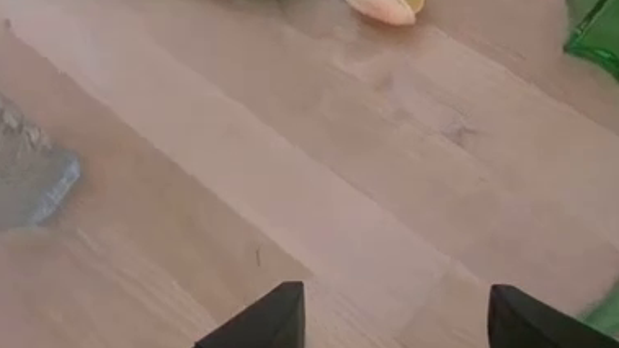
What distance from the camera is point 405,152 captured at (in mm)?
263

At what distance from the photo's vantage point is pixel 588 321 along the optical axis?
0.22 metres

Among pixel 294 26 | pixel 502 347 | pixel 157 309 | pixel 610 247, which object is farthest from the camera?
pixel 294 26

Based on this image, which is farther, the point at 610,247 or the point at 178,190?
the point at 178,190

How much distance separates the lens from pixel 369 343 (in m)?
0.24

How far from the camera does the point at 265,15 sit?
0.31 metres

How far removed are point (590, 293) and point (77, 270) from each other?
25.8 cm

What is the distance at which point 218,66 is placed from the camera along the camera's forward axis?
0.999 feet

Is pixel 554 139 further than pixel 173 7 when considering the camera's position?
No

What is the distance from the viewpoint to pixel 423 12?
0.930 ft

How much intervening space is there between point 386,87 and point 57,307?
0.21m

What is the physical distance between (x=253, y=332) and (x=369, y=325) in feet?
0.58

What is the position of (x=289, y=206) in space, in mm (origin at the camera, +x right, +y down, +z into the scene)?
(-9, 17, 270)

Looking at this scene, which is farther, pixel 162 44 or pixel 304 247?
pixel 162 44

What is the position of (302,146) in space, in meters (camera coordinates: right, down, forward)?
(-0.003, -0.014, 0.278)

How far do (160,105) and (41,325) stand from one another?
0.14 metres

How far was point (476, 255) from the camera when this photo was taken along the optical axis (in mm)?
240

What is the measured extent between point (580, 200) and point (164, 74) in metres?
0.23

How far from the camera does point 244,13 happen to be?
0.31 m

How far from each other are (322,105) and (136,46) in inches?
4.77

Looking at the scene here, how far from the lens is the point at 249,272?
265 millimetres

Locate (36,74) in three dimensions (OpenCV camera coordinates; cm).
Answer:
(-16.3, -5.9, 33.4)

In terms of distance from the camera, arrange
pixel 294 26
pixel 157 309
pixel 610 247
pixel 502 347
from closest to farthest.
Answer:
pixel 502 347 → pixel 610 247 → pixel 157 309 → pixel 294 26
